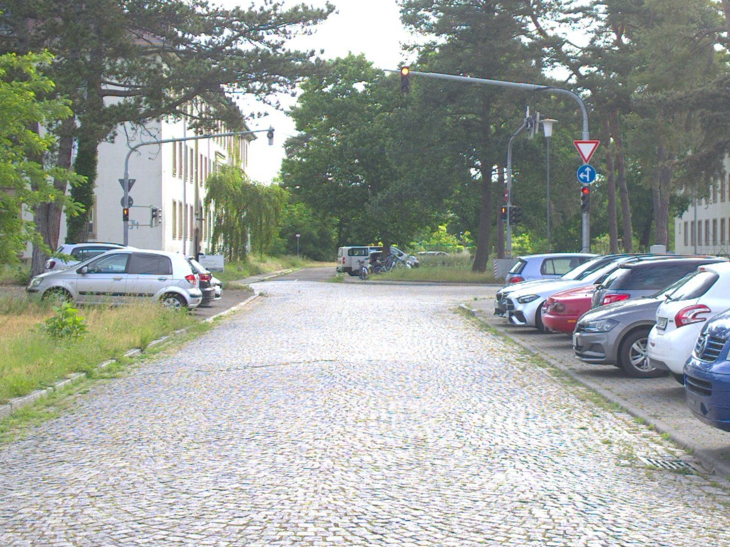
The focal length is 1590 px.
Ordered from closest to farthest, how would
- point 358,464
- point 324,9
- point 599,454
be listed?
point 358,464 → point 599,454 → point 324,9

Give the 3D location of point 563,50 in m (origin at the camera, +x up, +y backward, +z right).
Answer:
(10.19, -73.05, 9.11)

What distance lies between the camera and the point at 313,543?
8375 millimetres

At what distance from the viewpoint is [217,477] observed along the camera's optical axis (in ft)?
34.9

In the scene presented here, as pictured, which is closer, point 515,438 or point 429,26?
point 515,438

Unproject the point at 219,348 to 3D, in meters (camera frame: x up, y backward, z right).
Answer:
(-1.14, -24.47, -2.23)

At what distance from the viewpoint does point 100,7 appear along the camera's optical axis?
51.9m

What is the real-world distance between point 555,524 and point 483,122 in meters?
69.8

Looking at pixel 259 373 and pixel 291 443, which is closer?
pixel 291 443

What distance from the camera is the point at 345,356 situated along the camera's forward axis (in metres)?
22.0

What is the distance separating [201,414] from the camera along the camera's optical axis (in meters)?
14.8

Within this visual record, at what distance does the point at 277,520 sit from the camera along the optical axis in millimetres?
8957

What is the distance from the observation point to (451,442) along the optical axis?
12759 mm

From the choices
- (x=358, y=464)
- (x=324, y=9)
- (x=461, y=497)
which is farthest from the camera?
(x=324, y=9)

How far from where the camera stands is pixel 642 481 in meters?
11.2

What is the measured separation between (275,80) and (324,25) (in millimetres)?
2739

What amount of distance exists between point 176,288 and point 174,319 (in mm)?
6268

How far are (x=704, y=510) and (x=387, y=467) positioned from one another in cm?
235

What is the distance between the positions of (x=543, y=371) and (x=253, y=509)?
468 inches

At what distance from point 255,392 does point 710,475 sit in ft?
20.8

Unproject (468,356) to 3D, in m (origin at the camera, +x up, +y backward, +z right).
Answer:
(-1.18, -22.79, 1.48)

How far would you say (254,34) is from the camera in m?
55.7

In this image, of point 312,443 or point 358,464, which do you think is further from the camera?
point 312,443
